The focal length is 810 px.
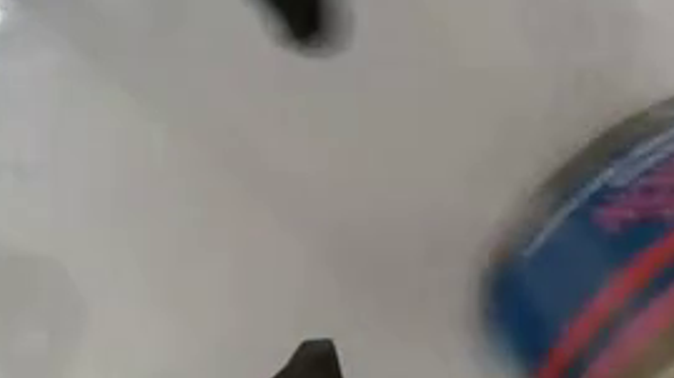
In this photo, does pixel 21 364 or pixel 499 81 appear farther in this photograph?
pixel 21 364

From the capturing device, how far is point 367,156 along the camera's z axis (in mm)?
256

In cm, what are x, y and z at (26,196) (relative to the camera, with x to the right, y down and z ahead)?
(-11.5, 0.4, 32.9)

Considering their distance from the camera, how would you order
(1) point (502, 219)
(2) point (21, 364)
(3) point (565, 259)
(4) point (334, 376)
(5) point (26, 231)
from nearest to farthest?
(4) point (334, 376) → (3) point (565, 259) → (1) point (502, 219) → (2) point (21, 364) → (5) point (26, 231)

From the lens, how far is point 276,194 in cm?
26.7

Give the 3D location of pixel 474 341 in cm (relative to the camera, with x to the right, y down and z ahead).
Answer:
(3.7, 4.0, 21.0)

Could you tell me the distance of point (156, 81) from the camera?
12.71 inches

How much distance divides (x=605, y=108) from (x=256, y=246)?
0.114 m

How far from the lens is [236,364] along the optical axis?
0.244 metres

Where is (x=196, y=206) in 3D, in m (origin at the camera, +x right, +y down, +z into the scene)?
(-0.045, 0.006, 0.282)

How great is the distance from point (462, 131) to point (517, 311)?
0.377 ft

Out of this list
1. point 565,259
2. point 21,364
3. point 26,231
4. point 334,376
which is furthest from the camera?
point 26,231

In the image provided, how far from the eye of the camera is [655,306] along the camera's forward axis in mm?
110

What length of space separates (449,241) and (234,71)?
11.7 centimetres

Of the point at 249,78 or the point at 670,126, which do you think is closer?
the point at 670,126

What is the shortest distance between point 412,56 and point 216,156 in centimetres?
7.5

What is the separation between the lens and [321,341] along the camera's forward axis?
226mm

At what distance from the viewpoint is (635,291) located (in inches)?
4.48

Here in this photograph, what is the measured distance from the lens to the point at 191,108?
0.306 meters

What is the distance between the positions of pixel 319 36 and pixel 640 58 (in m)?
0.118

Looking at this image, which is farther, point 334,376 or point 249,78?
point 249,78

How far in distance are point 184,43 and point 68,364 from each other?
126mm

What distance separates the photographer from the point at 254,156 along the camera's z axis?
0.917 ft
